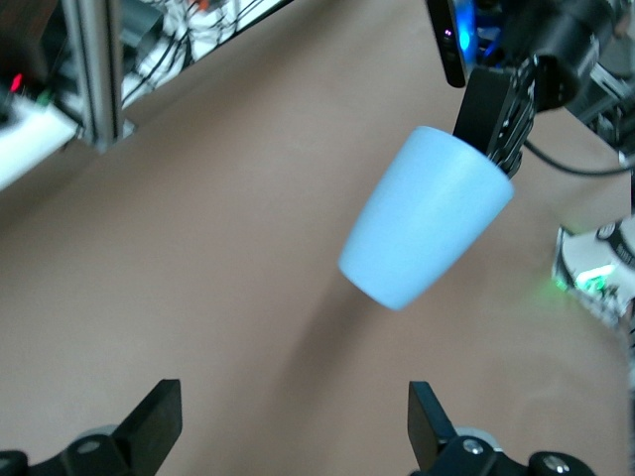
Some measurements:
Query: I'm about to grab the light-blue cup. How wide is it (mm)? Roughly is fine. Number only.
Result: 73
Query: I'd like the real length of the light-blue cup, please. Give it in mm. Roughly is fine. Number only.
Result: 117
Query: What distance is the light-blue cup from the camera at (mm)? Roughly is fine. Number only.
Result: 239
